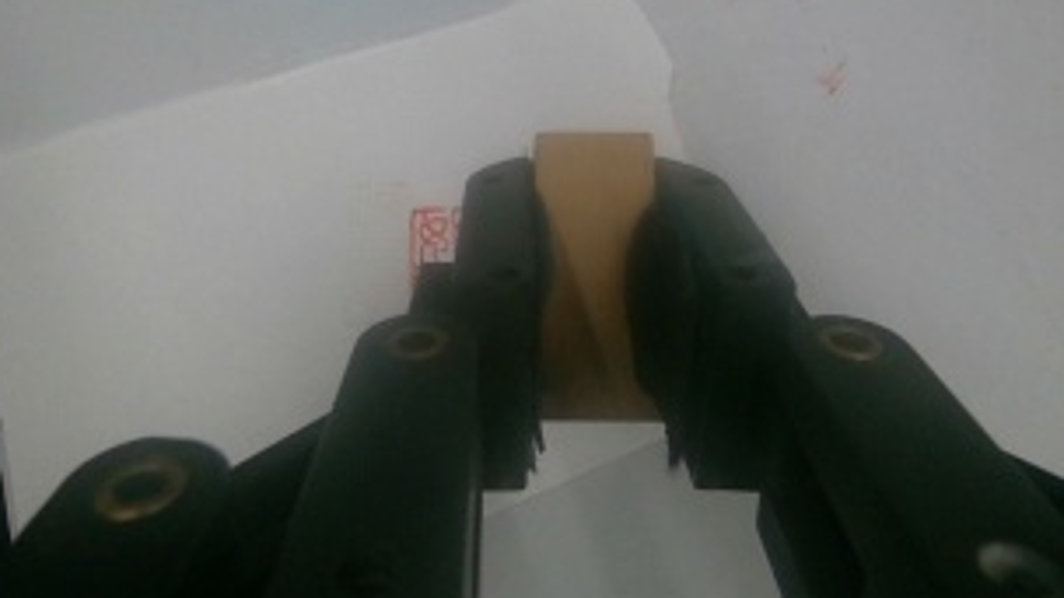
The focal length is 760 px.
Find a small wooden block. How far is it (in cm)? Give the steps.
Position in the image: (593, 166)
Edges: (594, 133), (598, 417)
Apparent size = sqrt((598 - 594)^2 + (417 - 133)^2) = 284 px
Actual size: about 3.6 cm
Depth = focal length * actual size / apparent size = 760 * 3.6 / 284 = 9.6 cm
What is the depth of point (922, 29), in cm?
19.9
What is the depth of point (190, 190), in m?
0.160
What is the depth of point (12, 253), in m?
0.151
